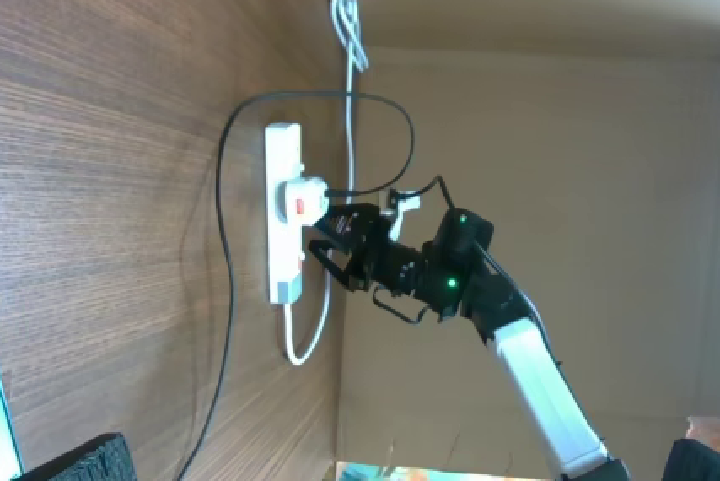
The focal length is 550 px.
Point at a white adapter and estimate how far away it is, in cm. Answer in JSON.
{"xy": [295, 201], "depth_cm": 59.1}
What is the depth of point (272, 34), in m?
0.563
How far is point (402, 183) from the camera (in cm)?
98.3
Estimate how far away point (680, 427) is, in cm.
100.2
